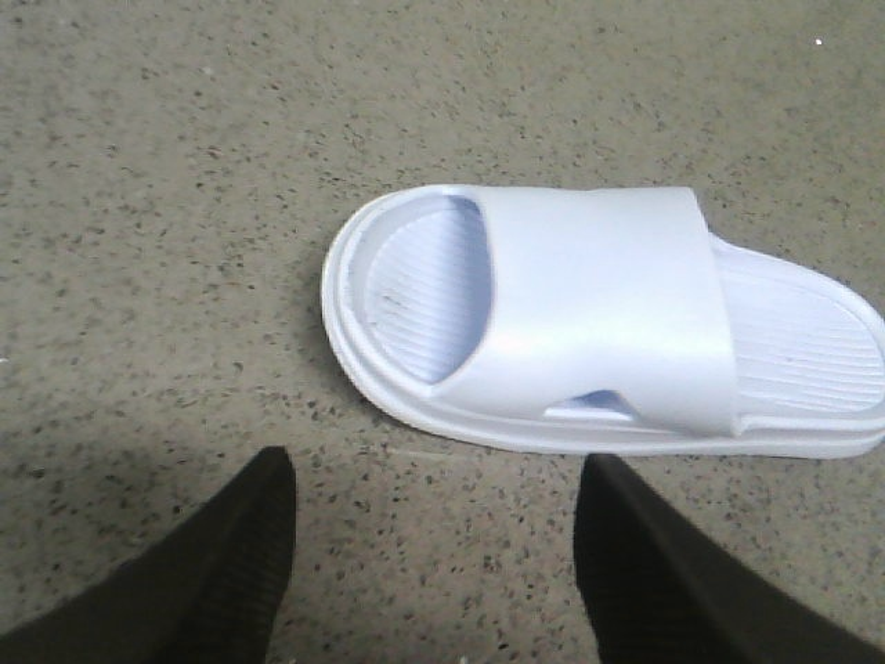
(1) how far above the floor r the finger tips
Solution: The tips are 97mm up.
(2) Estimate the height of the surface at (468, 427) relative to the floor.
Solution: It's 15mm up.
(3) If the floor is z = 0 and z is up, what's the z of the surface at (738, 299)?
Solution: Its height is 36mm.
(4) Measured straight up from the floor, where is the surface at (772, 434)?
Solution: Its height is 25mm.
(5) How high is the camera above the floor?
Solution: It's 208mm up.
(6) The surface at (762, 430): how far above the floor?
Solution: It's 26mm up.
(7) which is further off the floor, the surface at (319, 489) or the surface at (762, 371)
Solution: It's the surface at (762, 371).
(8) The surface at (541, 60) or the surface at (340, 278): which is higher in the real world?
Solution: The surface at (340, 278) is higher.
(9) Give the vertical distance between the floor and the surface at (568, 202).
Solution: Its height is 44mm.
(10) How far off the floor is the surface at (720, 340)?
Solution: It's 57mm up.
